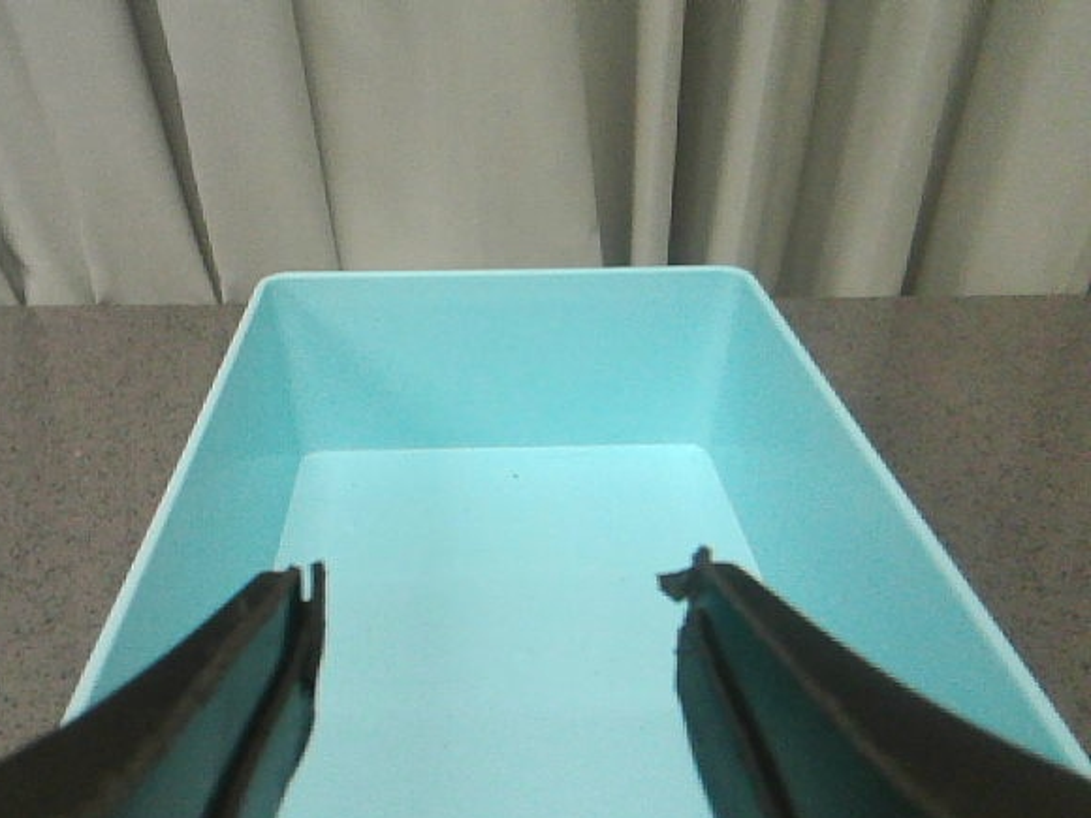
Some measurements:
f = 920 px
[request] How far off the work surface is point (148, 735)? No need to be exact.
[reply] around 22 cm
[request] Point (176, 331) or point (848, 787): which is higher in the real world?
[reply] point (848, 787)
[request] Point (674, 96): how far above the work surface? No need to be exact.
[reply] around 14 cm
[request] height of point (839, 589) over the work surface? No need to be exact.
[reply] around 5 cm
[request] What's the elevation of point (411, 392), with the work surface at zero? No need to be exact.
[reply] around 4 cm
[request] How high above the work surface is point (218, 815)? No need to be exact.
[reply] around 20 cm
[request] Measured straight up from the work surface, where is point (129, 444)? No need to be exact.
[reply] around 0 cm
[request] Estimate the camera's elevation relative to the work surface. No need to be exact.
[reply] around 28 cm
